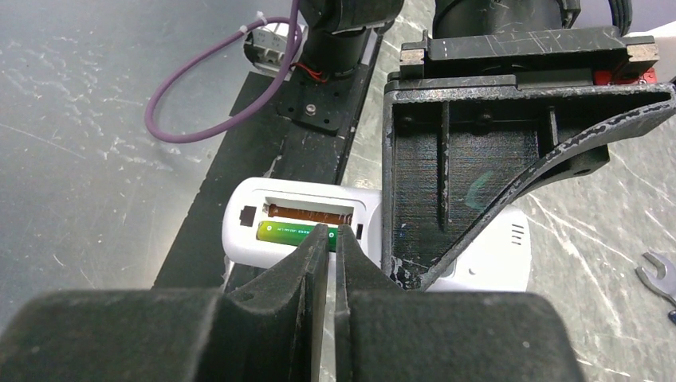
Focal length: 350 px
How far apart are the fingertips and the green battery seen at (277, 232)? 28 millimetres.
